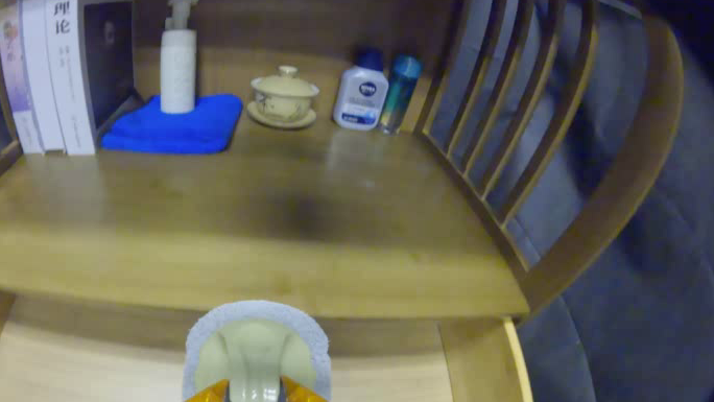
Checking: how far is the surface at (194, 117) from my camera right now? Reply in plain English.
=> 34.6 centimeters, roughly.
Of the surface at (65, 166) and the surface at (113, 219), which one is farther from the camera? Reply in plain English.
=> The surface at (65, 166) is deeper.
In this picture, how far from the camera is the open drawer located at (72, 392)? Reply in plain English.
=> About 16.0 centimeters from the camera.
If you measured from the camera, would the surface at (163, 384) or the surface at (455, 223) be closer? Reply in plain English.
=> Pretty sure it's the surface at (163, 384).
